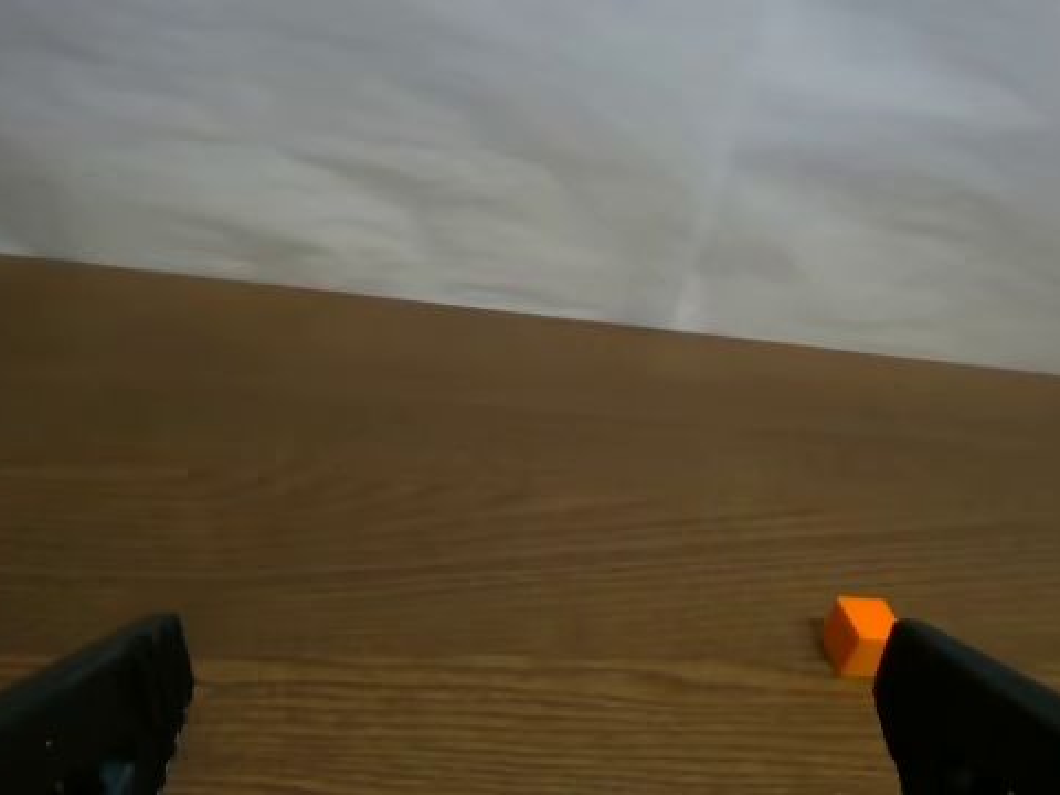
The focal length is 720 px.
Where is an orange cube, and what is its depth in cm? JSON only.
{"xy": [862, 617], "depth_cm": 34.0}
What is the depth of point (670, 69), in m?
0.554
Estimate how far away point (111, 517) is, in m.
0.344
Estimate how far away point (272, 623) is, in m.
0.308
